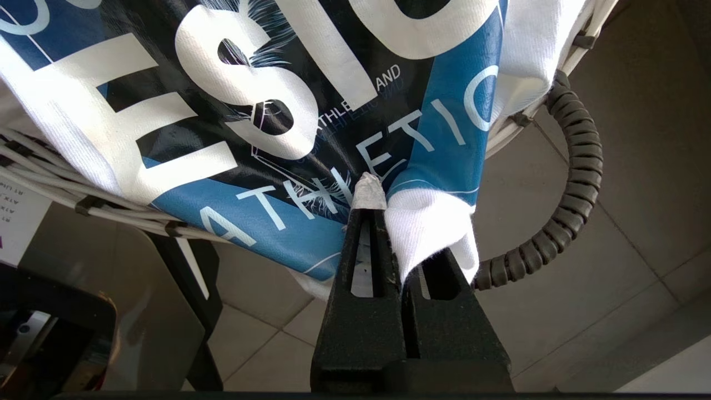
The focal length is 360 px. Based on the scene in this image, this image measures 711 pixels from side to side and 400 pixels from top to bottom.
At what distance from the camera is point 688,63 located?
1.784 feet

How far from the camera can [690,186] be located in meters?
0.675

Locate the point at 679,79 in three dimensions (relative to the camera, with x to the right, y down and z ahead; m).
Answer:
(0.492, -0.181, 0.556)

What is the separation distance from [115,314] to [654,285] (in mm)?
1027

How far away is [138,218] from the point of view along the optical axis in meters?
0.189

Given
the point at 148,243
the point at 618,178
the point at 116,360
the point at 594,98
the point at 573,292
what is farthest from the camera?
the point at 573,292

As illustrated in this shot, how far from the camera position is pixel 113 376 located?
0.374 metres

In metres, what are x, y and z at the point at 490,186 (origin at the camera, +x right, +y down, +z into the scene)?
(0.226, -0.020, 0.622)

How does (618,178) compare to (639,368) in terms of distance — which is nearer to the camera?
(618,178)

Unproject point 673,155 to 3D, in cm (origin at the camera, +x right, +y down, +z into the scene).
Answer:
(55.0, -7.4, 63.1)

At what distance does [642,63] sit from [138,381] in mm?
780

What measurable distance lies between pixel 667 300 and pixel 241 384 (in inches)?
39.52

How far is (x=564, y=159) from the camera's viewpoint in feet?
2.006

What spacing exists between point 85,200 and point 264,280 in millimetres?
489

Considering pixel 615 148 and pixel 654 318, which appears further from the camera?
pixel 654 318

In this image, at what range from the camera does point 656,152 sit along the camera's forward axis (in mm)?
625

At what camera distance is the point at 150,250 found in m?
0.305

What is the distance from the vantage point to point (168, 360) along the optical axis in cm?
38.6

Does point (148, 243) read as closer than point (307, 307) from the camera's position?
Yes

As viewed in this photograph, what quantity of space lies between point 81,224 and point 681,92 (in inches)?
31.39

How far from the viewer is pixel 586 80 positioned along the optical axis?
1.772 ft

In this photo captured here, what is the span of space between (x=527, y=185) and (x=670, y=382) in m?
0.650

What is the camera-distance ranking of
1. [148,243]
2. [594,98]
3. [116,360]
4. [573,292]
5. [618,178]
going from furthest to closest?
[573,292] → [618,178] → [594,98] → [116,360] → [148,243]
